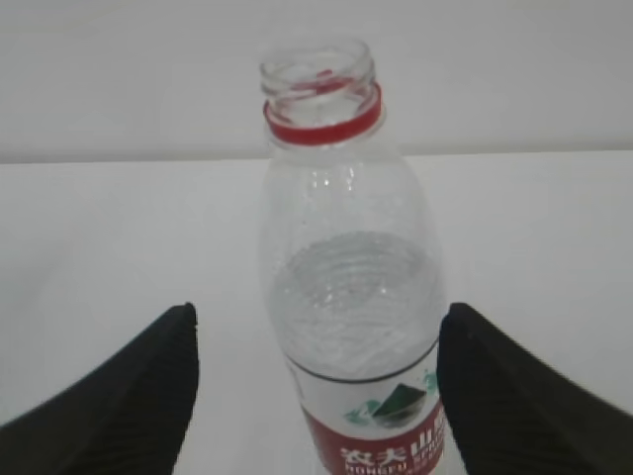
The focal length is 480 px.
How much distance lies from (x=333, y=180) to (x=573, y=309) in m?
0.235

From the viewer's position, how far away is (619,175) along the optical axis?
1.343 ft

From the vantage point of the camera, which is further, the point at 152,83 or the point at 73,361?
the point at 152,83

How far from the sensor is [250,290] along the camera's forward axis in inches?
14.70

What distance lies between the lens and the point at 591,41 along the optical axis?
0.395m

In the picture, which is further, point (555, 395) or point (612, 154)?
point (612, 154)

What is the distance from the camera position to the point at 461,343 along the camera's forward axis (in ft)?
0.342

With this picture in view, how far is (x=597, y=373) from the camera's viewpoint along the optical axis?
27.7cm

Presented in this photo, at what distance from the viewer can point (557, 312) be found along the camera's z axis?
1.029 ft

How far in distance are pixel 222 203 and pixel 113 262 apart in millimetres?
110

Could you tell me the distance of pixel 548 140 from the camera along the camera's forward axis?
45.9cm

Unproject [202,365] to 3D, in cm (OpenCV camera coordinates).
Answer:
(-7.8, 9.7, 32.5)

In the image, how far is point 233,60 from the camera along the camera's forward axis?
469mm

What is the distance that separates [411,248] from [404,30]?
0.189m

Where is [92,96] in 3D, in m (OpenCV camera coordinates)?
(-0.245, -0.133, 0.529)

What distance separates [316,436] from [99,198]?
0.395m

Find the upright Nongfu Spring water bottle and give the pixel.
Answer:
[348,286]

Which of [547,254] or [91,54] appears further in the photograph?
[91,54]
